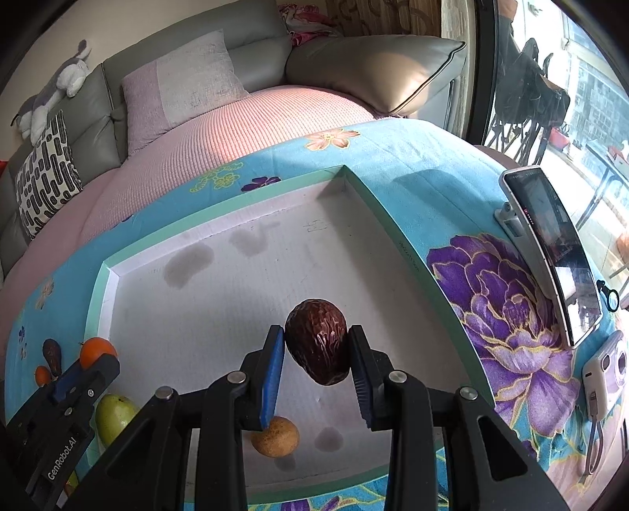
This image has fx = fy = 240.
Please tell me the depth of the spot at pixel (443,84) as seen from the camera.
A. 71.8cm B. 146.9cm C. 17.2cm D. 35.1cm
D.
Range to the spot at pixel (352,267)?
A. 159.9cm B. 18.4cm C. 37.8cm D. 77.7cm
B.
What depth would a depth sensor at the camera report for the spot at pixel (371,302)?
A. 33.8cm B. 16.5cm C. 8.1cm D. 4.0cm
B.
